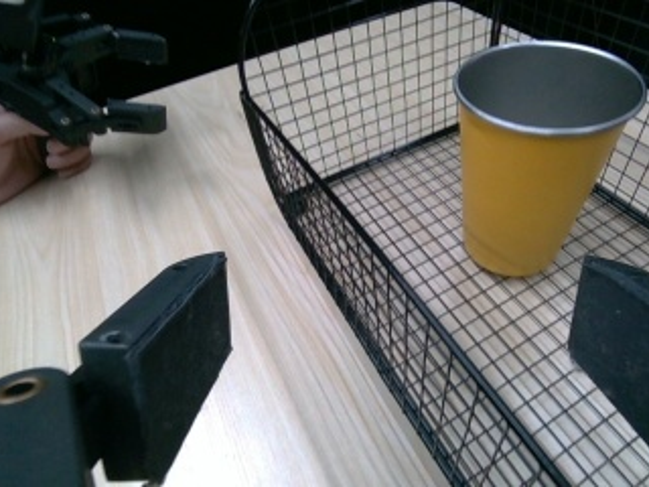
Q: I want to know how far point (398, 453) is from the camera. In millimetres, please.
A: 216 mm, roughly.
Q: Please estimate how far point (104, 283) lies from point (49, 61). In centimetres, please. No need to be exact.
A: approx 17 cm
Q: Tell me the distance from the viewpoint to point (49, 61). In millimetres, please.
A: It's 339 mm away.
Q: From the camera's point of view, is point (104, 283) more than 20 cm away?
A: yes
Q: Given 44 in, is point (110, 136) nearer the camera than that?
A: yes
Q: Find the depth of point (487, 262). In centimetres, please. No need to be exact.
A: Close to 26 cm.
